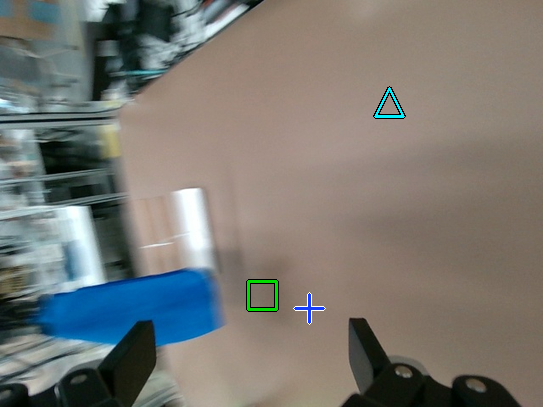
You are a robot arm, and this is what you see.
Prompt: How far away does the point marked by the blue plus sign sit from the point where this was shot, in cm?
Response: It's about 61.5 cm away.

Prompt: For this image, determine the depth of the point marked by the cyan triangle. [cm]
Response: The point marked by the cyan triangle sits about 42.9 cm away.

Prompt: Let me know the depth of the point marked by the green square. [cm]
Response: Estimated at 72.0 cm.

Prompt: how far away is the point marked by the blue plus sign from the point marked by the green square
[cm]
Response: Approximately 13.9 cm.

